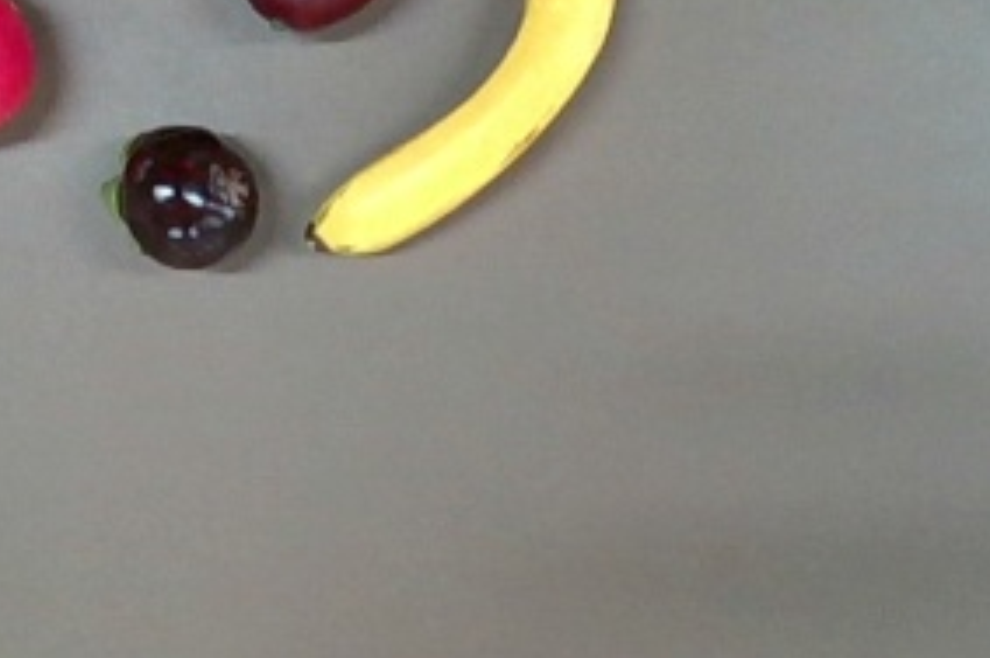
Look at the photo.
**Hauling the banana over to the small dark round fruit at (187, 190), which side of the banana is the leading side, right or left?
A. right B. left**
B

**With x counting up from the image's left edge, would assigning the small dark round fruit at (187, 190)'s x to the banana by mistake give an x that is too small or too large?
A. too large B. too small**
B

